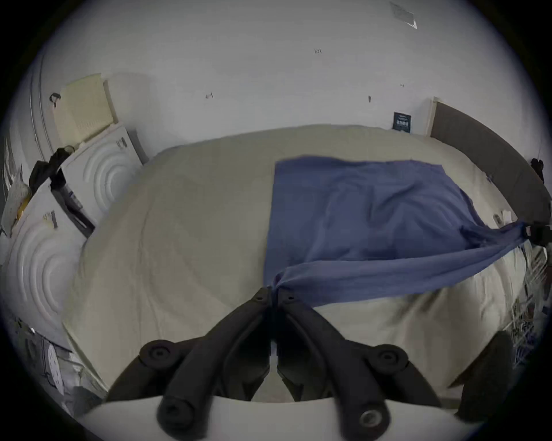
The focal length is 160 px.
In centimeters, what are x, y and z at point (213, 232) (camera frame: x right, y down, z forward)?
(-12.6, 2.3, 31.0)

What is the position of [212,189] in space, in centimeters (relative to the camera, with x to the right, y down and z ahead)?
(-17.4, -8.6, 41.9)

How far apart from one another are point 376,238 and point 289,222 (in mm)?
159

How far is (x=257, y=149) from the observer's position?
0.59 m

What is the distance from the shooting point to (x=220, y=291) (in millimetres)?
226

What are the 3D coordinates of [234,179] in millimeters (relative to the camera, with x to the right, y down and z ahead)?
(-117, -118, 440)

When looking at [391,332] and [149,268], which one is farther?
[149,268]

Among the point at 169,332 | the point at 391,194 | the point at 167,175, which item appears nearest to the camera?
the point at 169,332

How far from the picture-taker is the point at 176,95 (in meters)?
0.66

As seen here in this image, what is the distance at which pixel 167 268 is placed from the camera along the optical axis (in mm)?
261

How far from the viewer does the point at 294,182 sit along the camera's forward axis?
380 mm

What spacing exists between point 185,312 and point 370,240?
1.062 ft

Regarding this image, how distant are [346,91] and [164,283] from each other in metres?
1.18

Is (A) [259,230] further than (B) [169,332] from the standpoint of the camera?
Yes

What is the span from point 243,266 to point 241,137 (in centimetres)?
75.7

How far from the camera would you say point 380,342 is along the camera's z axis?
14.9cm

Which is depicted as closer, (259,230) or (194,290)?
(194,290)

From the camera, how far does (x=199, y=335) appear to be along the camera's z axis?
180 millimetres

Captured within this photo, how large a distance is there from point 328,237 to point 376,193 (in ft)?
0.55

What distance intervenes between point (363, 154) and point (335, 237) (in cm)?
40.9

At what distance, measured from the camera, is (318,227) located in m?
0.28

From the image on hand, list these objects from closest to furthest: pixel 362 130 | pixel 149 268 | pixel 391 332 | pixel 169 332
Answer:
pixel 391 332, pixel 169 332, pixel 149 268, pixel 362 130

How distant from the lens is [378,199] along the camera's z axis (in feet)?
0.98
